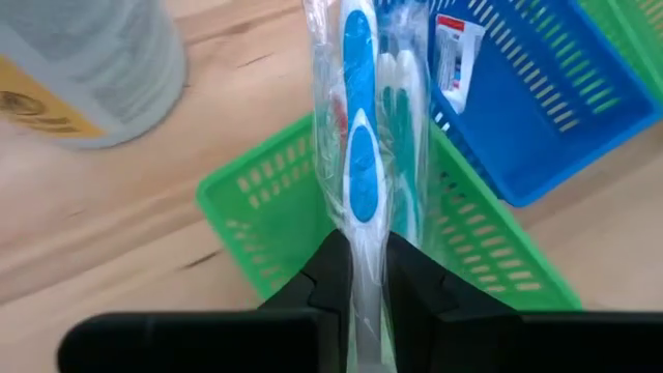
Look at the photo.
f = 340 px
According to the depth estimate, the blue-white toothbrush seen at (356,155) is 4.1 in from the camera.
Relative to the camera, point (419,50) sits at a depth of 5.4 in.
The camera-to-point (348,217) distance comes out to 4.0 in.
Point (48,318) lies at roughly 6.9 in from the camera.
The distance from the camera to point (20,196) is 7.4 in.
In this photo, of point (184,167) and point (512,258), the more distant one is point (184,167).
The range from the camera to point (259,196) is 7.2 in.
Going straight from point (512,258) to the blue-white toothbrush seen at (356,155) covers 4.4 in.
